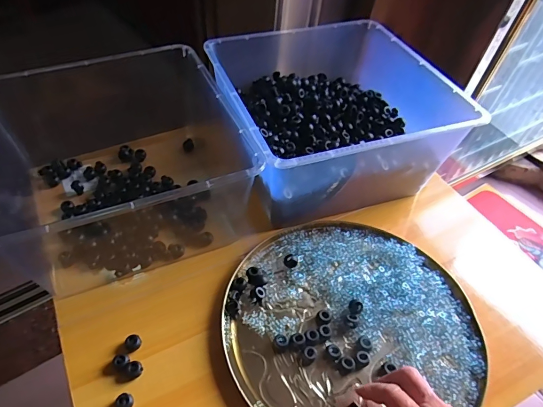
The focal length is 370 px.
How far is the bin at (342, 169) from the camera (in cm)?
58.4
